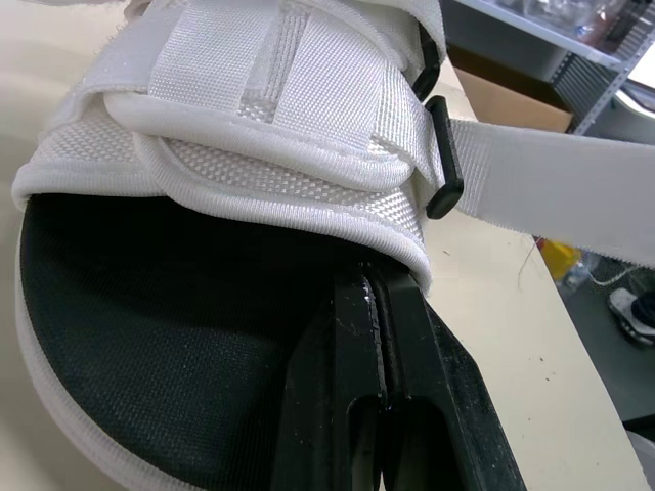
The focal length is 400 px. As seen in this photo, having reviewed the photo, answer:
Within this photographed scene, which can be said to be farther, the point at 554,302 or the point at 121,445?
the point at 554,302

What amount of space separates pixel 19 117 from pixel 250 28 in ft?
0.411

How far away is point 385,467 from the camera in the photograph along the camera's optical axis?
62mm

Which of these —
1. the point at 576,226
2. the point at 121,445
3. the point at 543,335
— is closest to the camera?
the point at 121,445

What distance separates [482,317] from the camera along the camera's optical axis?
0.147 metres

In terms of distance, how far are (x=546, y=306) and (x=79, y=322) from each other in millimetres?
160

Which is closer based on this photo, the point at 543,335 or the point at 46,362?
the point at 46,362

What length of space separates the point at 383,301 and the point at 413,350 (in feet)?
0.042

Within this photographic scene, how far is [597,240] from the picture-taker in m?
0.091

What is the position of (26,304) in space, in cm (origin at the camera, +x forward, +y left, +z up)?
(7.8, 5.9, -1.1)

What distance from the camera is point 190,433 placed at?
0.072 metres

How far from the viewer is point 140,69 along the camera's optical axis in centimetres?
7.8

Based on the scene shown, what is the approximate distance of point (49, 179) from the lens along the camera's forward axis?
83mm

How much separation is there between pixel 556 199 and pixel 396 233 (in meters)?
0.043

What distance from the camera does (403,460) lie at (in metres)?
0.060

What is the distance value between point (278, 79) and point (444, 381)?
0.062m

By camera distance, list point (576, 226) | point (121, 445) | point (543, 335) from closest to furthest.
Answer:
point (121, 445) → point (576, 226) → point (543, 335)

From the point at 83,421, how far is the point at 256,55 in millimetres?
75

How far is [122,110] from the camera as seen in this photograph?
0.250 feet

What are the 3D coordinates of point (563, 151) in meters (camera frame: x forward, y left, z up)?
(0.093, -0.054, 0.022)

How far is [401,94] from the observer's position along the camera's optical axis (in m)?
0.094

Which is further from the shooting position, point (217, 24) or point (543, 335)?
point (543, 335)

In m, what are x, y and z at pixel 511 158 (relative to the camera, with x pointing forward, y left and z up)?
(0.099, -0.045, 0.022)
